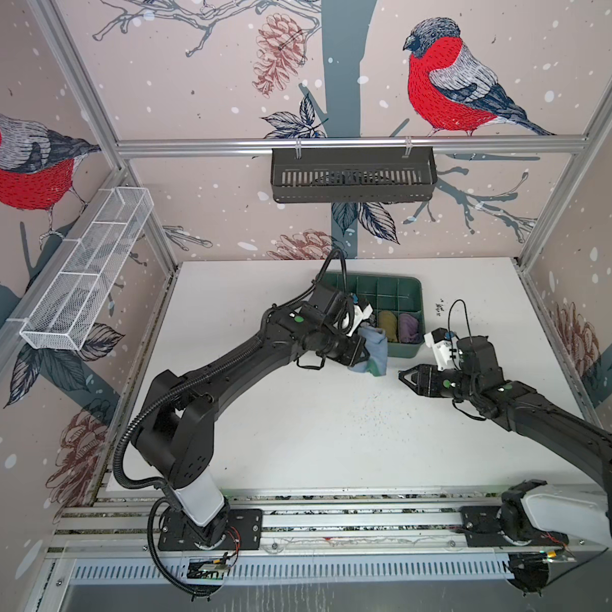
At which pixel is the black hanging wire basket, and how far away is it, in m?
(319, 174), 1.075 m
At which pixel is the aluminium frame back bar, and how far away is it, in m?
(578, 148), 0.936 m
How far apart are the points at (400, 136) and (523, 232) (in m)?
0.547
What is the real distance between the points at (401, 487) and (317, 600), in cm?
26.2
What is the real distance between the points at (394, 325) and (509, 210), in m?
0.519
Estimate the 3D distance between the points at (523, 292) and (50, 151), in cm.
127.2
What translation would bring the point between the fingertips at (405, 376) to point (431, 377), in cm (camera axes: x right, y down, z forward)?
3.2, -2.2, -10.2
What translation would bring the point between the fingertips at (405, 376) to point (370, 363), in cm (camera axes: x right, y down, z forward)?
-8.7, -4.0, -5.4
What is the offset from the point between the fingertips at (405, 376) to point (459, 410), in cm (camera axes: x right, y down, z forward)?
8.8, 4.4, -10.9
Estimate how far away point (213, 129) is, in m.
0.911
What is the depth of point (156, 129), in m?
0.926
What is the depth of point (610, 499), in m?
0.440
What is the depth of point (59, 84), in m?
0.792
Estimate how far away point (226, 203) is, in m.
1.103
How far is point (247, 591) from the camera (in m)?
0.684
